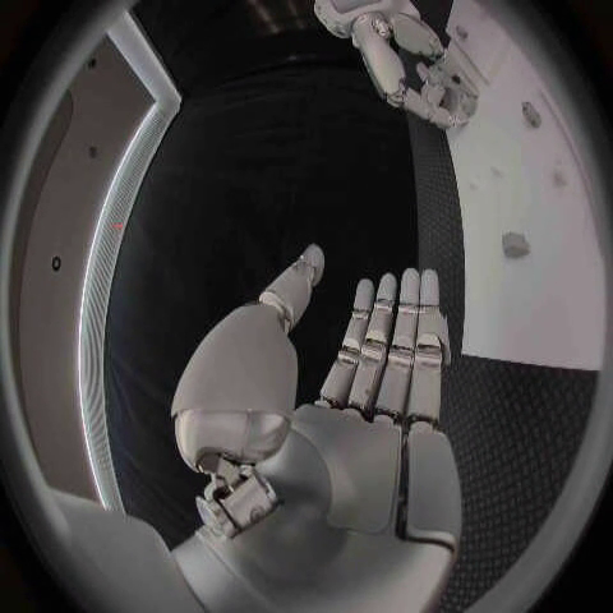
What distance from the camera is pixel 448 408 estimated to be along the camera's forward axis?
0.182m
